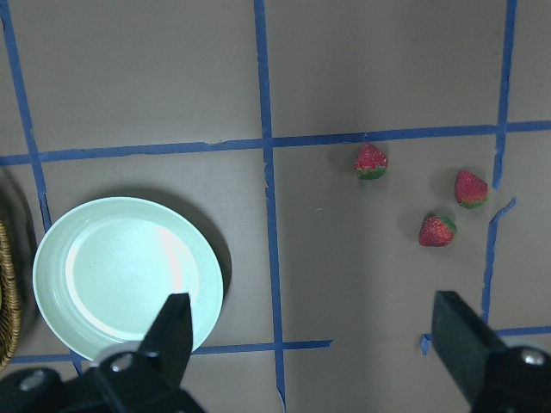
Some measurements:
- How far off are the gripper fingertips from the red strawberry near [372, 163]?
- about 25.0 centimetres
